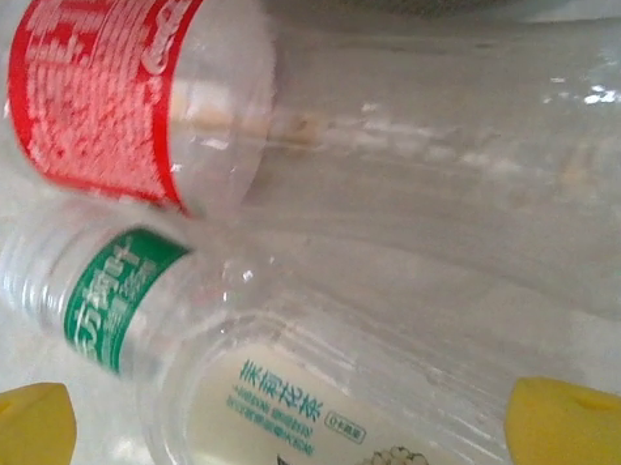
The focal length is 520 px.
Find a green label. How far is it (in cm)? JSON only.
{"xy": [122, 272], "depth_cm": 12.7}
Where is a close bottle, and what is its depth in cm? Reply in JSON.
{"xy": [288, 409], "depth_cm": 9.5}
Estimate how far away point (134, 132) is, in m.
0.12
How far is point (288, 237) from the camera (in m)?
0.16
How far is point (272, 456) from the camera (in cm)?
9.4
